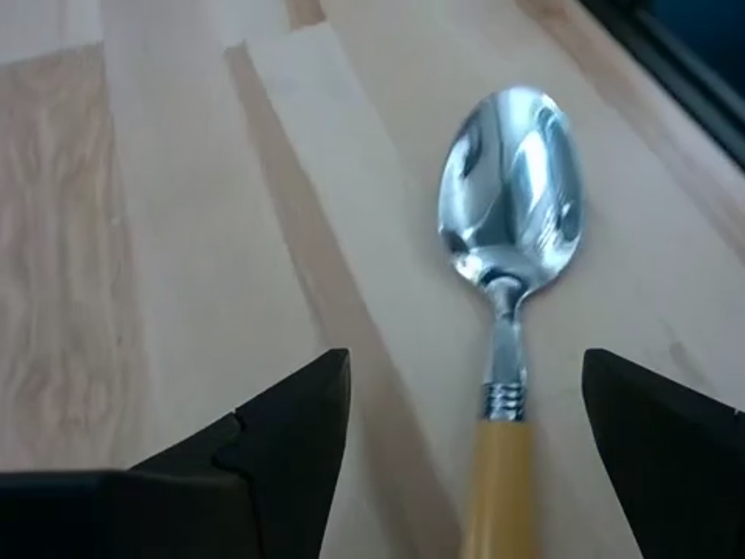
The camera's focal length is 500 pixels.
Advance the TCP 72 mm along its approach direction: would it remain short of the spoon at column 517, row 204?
No.
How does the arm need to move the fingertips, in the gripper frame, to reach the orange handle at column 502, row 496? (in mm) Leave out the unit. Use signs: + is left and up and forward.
(-7, -22, -13)
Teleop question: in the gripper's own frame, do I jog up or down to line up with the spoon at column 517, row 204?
up
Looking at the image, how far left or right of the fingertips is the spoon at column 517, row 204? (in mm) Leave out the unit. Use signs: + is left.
-14
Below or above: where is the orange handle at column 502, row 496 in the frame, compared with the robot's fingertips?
Below.
